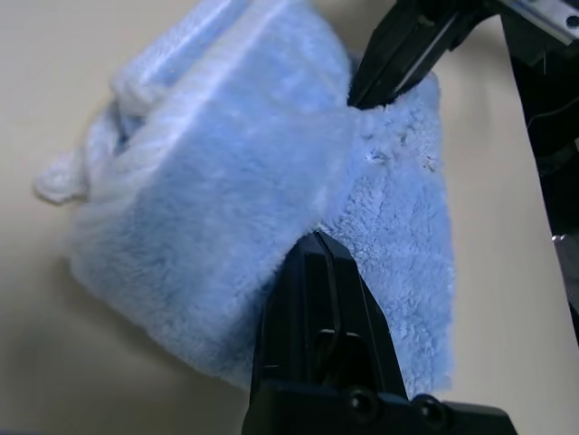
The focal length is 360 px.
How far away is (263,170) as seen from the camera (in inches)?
5.01

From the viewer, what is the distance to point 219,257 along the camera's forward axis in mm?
107

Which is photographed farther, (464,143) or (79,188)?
(464,143)

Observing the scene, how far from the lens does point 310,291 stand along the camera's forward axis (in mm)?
92

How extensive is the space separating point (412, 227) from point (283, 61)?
8.9 cm

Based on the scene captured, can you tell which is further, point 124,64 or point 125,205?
point 124,64

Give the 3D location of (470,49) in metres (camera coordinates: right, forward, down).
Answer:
(0.128, 0.249, -0.120)

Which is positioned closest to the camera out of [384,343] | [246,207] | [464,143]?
[384,343]

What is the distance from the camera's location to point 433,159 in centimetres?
16.2

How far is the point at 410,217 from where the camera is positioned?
14.1 cm

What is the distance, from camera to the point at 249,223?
0.377 feet

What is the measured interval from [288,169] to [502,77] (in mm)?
197

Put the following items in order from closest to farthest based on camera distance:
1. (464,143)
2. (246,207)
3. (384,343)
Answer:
1. (384,343)
2. (246,207)
3. (464,143)

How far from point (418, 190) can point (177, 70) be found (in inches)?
4.42

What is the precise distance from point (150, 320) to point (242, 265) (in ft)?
0.097

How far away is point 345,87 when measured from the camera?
170 millimetres

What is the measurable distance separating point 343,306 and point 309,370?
20 mm

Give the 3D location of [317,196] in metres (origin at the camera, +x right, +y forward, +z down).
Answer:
(0.010, 0.131, -0.009)

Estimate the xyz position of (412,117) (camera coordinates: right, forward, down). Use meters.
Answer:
(0.061, 0.174, -0.050)

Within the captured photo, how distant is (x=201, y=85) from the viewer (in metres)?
0.132

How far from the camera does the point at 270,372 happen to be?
7.3cm

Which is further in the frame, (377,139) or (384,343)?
(377,139)

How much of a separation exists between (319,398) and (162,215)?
0.073 meters
